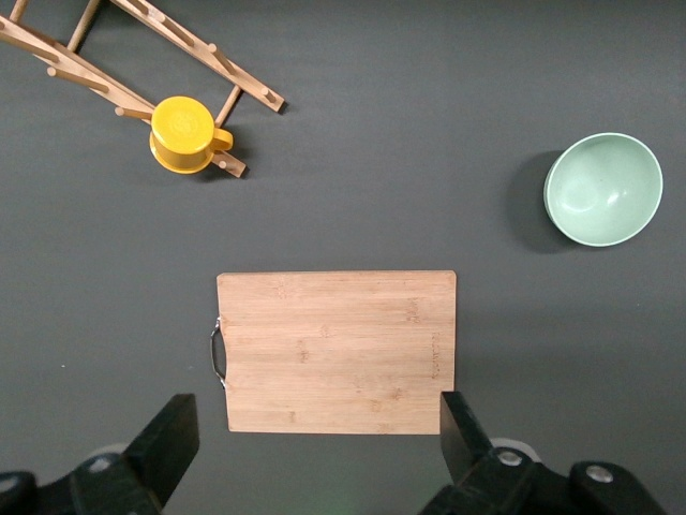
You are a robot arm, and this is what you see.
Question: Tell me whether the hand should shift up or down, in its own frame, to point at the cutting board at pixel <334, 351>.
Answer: down

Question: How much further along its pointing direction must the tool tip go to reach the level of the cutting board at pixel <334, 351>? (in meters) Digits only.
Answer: 0.416

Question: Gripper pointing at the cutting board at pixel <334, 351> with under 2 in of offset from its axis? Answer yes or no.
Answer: no

